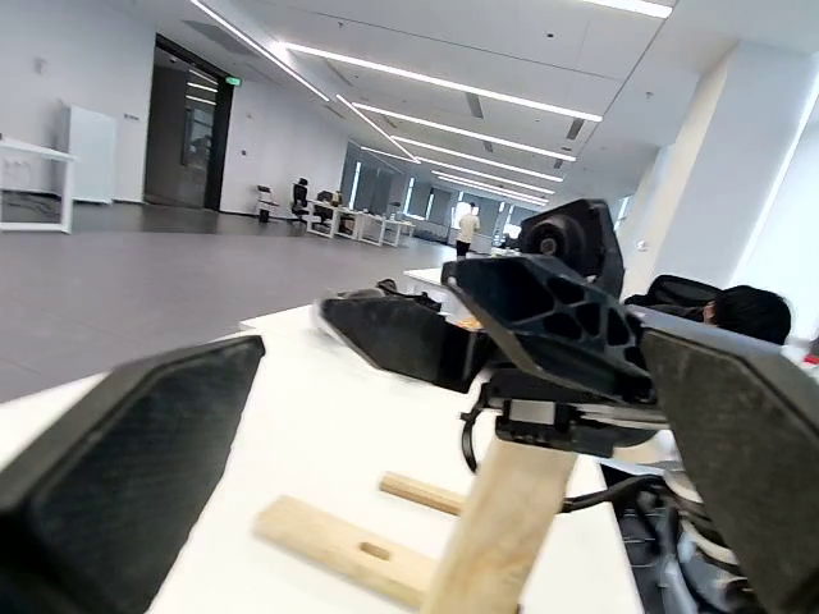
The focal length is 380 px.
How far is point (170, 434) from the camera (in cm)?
6.7
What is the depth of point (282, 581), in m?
0.290
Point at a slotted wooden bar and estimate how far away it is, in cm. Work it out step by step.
Position in the image: (335, 548)
Edge pixels: (334, 572), (354, 525)
Size in pixels = √((354 - 334)² + (572 - 525)²) = 51 px
True size ≈ 4.1 cm
Depth = focal length · true size / size in pixels = 380 · 4.1 / 51 = 30.5 cm
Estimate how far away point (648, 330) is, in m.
0.087
